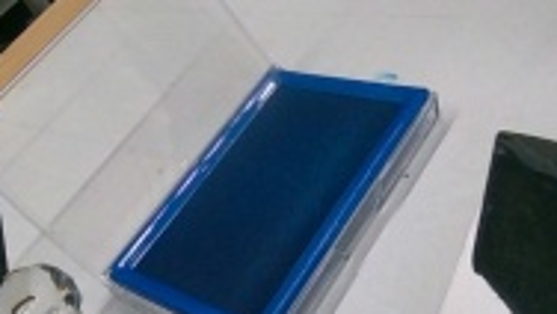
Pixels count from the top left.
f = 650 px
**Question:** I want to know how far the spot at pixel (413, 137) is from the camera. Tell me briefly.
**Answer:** Maybe 0.274 m.

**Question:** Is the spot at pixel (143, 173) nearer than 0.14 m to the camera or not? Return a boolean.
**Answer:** False

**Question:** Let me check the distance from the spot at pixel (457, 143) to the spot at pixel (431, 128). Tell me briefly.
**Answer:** Around 0.014 m.

